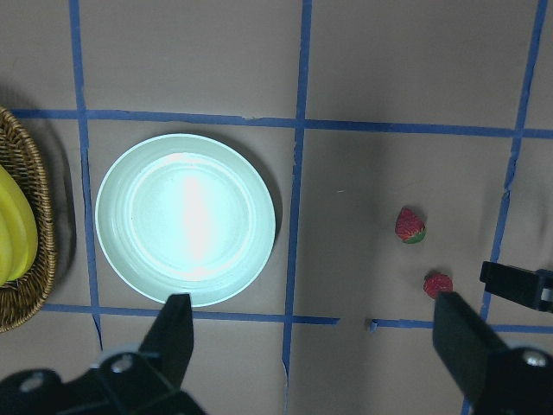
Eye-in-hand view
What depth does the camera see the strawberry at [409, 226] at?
44.2 cm
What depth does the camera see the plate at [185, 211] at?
45.9 cm
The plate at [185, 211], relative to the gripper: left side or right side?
left
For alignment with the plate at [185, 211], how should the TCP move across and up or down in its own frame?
13.0 cm to the left, 3.0 cm down
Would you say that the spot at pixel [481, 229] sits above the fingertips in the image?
yes
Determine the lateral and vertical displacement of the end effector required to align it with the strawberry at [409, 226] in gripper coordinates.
12.0 cm to the right, 4.3 cm down
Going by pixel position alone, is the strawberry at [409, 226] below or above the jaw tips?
above
